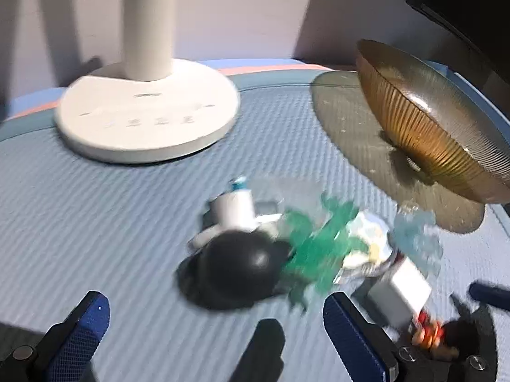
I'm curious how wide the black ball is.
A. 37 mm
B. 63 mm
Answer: A.
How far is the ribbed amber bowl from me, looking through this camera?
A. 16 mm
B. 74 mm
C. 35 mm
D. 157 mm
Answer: D.
